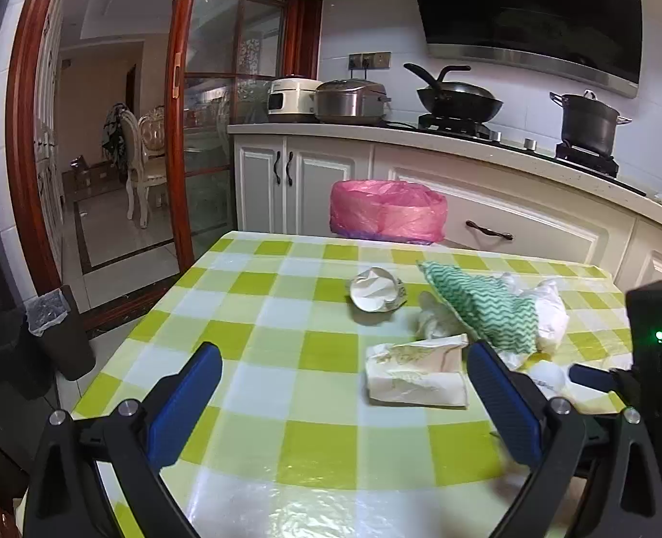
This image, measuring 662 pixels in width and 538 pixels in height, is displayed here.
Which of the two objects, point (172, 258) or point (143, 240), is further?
point (143, 240)

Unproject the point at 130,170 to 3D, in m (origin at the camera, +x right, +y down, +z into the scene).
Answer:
(-1.763, -0.843, 2.066)

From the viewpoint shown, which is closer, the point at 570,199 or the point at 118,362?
the point at 118,362

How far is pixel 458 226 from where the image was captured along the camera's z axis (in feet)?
2.351

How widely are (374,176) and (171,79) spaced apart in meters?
1.024

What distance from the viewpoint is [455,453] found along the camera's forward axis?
18.2 cm

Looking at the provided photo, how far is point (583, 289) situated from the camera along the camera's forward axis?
396 mm

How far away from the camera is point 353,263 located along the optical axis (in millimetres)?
454

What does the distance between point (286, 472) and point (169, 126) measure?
1.378 metres

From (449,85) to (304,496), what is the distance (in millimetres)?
1027

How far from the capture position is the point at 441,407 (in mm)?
223

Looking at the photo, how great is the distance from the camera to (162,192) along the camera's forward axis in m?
2.431

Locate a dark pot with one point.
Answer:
(586, 121)

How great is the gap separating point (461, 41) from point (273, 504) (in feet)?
4.456

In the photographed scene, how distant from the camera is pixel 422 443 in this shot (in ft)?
0.634

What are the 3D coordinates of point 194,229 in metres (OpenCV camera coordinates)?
(-0.712, -0.198, 1.426)

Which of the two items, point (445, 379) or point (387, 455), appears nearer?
point (387, 455)

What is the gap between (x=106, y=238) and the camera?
1.995m

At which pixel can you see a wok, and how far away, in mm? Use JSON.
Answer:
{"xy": [457, 100], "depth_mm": 736}
